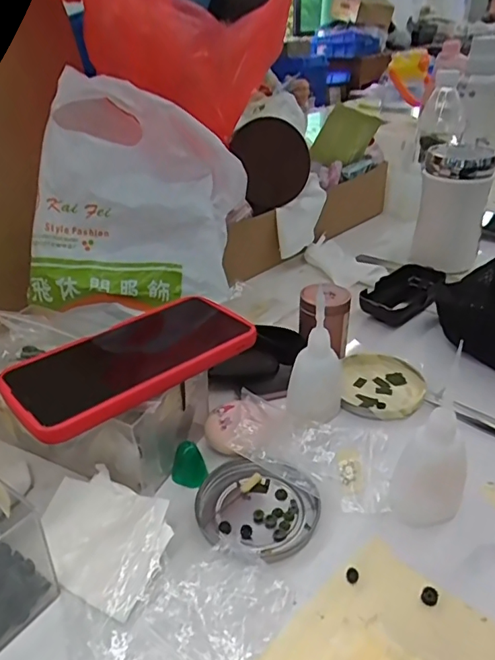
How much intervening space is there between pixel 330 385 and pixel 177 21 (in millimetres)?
350

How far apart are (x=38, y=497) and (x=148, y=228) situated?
10.12 inches

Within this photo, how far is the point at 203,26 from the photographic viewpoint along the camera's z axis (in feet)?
1.57

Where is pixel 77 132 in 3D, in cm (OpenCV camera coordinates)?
(-15.6, -18.2, 47.9)

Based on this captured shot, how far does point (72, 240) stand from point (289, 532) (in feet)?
1.07

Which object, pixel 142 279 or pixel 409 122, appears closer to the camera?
pixel 142 279

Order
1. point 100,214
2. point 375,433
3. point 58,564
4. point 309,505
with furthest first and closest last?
point 100,214, point 375,433, point 309,505, point 58,564

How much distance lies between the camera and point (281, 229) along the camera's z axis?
0.62 metres

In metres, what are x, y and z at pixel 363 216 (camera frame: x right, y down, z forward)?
(0.197, -0.194, 0.887)

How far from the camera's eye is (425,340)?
51.7 cm

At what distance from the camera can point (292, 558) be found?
0.31m

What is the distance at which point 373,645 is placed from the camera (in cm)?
24.1

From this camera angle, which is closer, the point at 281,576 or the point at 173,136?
the point at 281,576

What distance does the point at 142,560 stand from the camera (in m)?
0.29

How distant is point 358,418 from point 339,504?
0.289 feet

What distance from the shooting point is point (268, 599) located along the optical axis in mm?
289

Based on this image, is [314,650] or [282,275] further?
[282,275]

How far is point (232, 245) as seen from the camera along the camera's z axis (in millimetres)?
614

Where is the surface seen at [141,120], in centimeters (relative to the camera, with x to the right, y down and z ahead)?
(-9.8, -19.3, 48.2)

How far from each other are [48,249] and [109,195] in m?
0.07

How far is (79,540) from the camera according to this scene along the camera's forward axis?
12.57 inches

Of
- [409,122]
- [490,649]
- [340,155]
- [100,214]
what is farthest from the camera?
[409,122]

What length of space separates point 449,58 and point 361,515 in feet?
3.63
